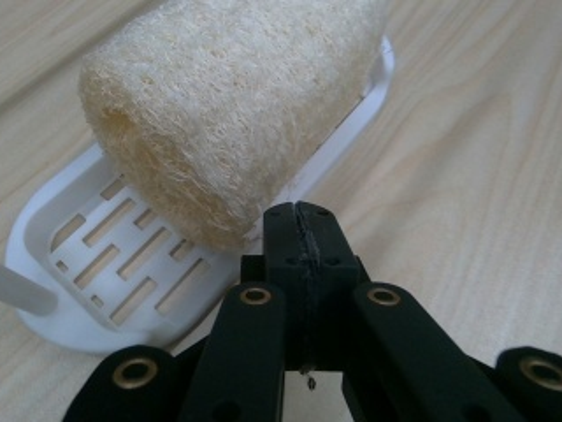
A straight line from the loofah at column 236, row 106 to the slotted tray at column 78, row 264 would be 8.1 cm long.
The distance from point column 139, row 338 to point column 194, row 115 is 7.1 cm.
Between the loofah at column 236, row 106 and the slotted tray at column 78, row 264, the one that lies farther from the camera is the slotted tray.
